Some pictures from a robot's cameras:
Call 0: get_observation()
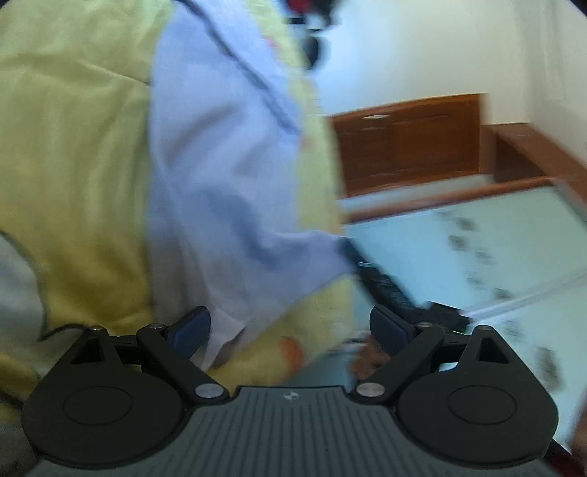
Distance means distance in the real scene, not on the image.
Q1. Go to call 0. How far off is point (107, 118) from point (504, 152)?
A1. About 296.0 centimetres.

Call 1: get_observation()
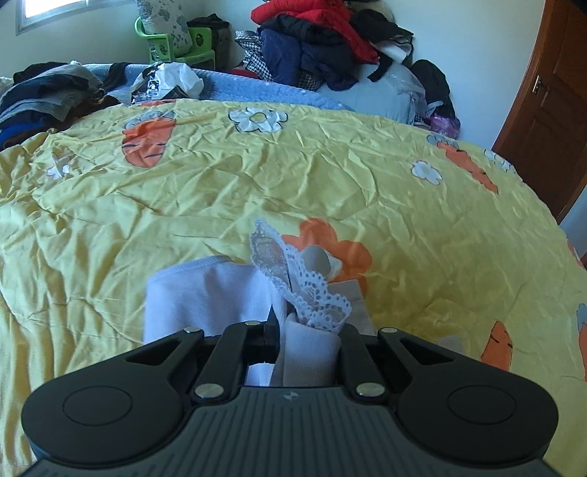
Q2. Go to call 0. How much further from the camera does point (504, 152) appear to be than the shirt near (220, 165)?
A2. About 175.3 centimetres.

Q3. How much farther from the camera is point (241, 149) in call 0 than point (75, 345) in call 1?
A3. 7.7 centimetres.

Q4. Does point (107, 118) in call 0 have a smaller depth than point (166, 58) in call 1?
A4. Yep.

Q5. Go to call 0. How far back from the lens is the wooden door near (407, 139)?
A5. About 234.7 centimetres.

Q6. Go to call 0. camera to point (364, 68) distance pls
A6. About 192.8 centimetres.

